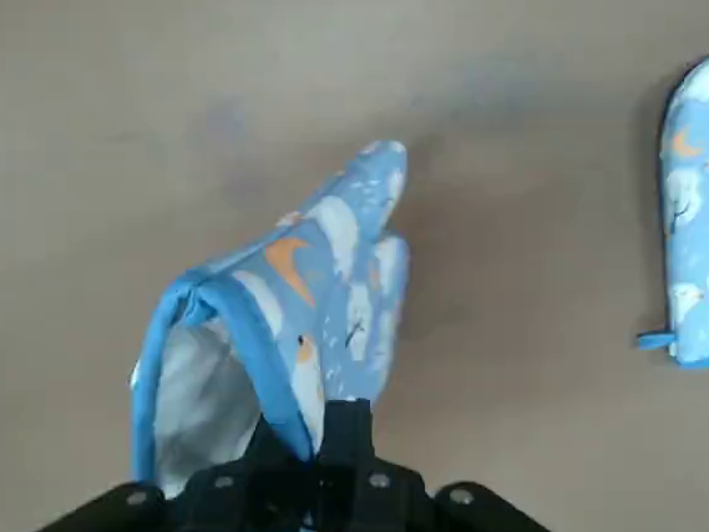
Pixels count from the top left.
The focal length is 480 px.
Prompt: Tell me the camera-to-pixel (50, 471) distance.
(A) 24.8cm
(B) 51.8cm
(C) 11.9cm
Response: (B) 51.8cm

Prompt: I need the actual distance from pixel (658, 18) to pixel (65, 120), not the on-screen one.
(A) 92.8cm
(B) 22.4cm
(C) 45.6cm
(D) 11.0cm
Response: (C) 45.6cm

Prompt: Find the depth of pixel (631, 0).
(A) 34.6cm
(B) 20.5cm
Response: (A) 34.6cm

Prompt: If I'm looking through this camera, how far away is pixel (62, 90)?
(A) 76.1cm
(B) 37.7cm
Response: (B) 37.7cm

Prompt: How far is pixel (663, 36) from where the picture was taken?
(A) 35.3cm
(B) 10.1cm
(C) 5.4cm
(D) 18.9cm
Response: (A) 35.3cm

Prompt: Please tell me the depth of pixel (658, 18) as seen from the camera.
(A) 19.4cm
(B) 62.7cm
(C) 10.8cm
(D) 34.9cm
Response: (D) 34.9cm

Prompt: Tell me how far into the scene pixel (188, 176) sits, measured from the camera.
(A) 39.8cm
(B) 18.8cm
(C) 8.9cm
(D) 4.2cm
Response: (A) 39.8cm

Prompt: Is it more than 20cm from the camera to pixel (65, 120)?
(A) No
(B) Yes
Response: (B) Yes

